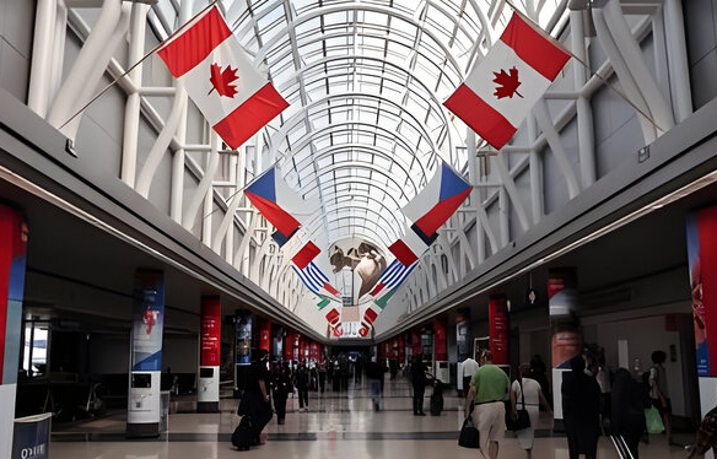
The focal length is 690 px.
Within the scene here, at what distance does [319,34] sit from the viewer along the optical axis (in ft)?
106

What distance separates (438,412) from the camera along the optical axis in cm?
2070

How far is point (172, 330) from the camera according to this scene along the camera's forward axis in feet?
120

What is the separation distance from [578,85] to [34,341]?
24897 mm

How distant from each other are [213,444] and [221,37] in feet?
25.9

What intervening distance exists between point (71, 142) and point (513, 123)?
270 inches

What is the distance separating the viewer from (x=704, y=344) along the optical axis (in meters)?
9.16

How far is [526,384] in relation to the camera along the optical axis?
39.5 feet

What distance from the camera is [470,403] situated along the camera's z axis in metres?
10.0

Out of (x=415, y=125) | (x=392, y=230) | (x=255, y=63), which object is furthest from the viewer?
(x=392, y=230)

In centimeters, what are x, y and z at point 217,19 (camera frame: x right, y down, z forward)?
(-223, -334, 1101)

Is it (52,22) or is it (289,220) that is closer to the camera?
(52,22)

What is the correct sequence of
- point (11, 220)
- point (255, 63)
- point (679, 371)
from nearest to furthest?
point (11, 220)
point (679, 371)
point (255, 63)

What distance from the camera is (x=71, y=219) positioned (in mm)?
10141

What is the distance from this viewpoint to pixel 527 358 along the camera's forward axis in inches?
1138

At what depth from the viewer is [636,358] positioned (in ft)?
52.9

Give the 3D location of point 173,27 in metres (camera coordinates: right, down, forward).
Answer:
(-4.71, -5.15, 17.70)

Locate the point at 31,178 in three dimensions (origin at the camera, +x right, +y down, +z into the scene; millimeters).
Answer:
(-3623, -564, 7696)

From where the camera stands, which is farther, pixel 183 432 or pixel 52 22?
pixel 183 432

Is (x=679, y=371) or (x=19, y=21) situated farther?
(x=679, y=371)

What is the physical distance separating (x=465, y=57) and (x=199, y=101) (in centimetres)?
1986

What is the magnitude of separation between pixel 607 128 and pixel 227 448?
976 cm

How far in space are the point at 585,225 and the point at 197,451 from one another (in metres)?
8.14
